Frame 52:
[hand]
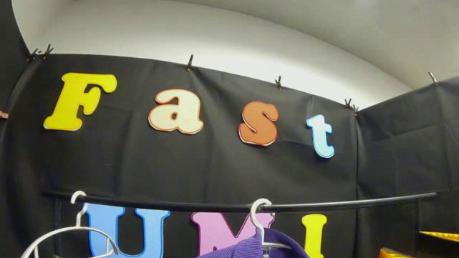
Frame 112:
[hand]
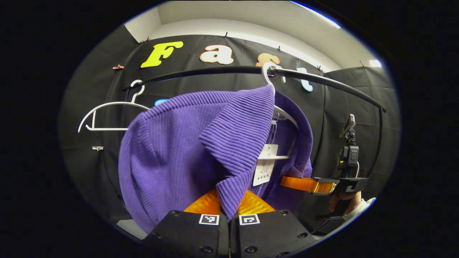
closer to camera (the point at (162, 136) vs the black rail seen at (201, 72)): point at (162, 136)
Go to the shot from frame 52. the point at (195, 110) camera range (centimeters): 104.0
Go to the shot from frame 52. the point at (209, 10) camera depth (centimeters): 207.1
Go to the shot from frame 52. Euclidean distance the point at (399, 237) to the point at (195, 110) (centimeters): 121.4
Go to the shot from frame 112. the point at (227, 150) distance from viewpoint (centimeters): 9.2
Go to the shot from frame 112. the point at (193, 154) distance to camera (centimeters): 11.7
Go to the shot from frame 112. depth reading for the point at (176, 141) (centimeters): 11.1
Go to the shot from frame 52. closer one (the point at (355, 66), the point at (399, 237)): point at (399, 237)
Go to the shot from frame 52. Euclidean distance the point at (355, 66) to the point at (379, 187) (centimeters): 182.0
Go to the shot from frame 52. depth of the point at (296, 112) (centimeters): 124.1
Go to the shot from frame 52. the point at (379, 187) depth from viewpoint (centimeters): 98.4
